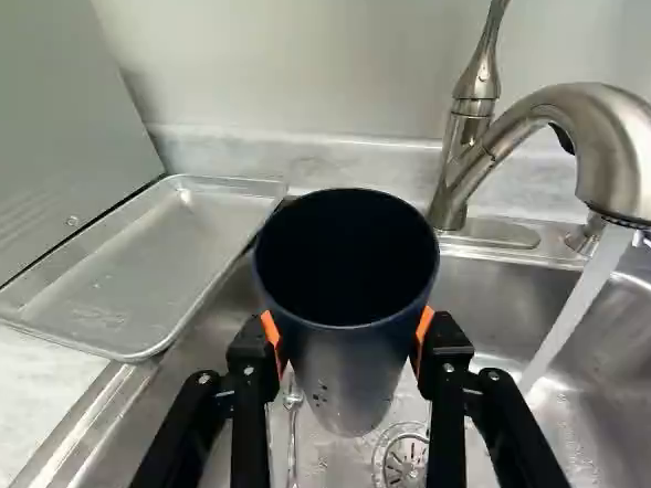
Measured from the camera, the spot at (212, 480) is 32 cm away.
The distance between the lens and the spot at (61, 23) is 33 cm.
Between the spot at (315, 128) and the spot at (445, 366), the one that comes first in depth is the spot at (445, 366).
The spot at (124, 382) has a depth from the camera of 24 cm.
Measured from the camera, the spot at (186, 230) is 41 cm away.
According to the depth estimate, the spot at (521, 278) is 33 cm from the camera.
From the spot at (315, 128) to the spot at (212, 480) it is 52 cm.
